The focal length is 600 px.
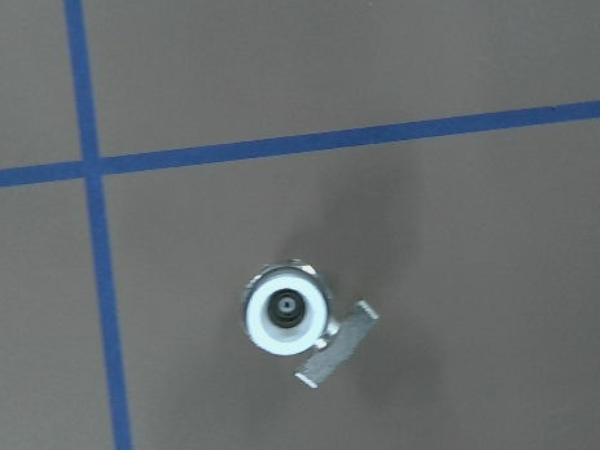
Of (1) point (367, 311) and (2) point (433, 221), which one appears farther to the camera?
(2) point (433, 221)

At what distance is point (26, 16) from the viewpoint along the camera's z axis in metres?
0.35

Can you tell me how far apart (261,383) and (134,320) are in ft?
0.27

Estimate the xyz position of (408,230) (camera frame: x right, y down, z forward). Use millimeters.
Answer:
(64, 3, 351)

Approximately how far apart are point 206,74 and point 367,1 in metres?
0.10

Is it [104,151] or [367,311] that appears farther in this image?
[104,151]

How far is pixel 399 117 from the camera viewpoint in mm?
351

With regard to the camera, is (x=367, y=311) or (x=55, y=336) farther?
(x=55, y=336)

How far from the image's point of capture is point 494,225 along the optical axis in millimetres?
352

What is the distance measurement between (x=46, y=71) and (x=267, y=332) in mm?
205

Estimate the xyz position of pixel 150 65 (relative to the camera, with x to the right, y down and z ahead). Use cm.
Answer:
(-8.5, -9.1, 34.8)

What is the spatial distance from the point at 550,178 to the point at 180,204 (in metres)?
0.22

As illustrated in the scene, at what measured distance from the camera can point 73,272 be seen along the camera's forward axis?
347mm

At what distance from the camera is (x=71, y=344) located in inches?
13.67

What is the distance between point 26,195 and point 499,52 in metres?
0.28

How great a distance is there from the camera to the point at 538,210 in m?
0.35

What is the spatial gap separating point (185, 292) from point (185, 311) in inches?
0.44

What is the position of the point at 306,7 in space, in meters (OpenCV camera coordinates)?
(0.004, -0.126, 0.349)

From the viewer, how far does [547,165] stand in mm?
353

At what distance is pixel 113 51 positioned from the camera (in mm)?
347

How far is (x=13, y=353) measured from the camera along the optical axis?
0.35 m
